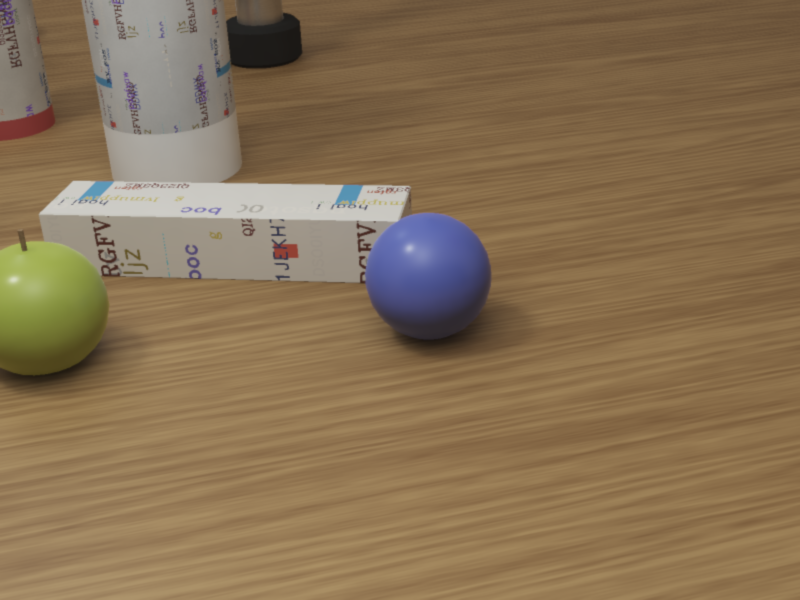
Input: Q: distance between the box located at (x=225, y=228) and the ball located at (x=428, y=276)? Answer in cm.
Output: 14.0
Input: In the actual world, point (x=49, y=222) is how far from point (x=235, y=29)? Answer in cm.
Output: 40.5
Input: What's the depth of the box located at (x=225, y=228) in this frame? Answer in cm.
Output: 58.4
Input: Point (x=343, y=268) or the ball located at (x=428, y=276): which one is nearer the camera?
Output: ball located at (x=428, y=276)
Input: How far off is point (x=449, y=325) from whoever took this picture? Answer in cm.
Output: 51.0
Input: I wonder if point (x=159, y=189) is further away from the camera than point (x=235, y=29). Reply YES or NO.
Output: NO.
